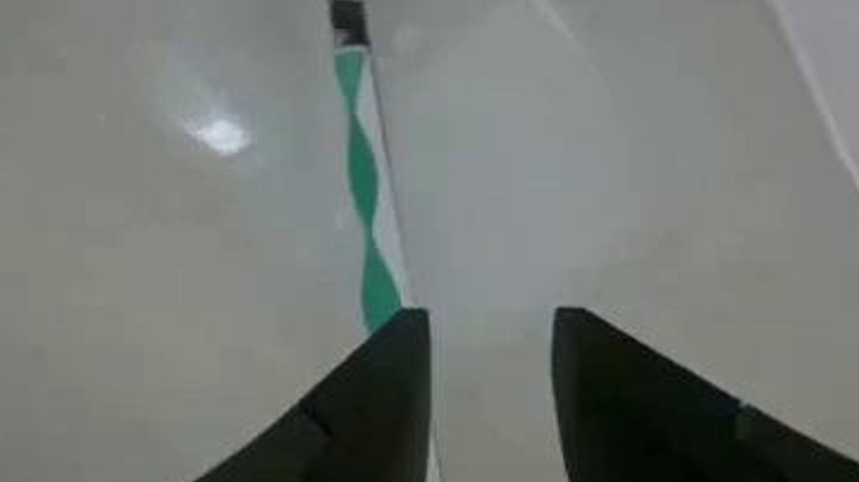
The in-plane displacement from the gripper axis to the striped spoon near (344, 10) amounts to 0.025 m left and 0.036 m up.
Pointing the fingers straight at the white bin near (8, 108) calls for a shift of 0.091 m left and 0.020 m up.
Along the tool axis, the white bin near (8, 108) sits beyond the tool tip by 0.052 m.
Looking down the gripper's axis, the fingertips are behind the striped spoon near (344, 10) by 0.067 m.
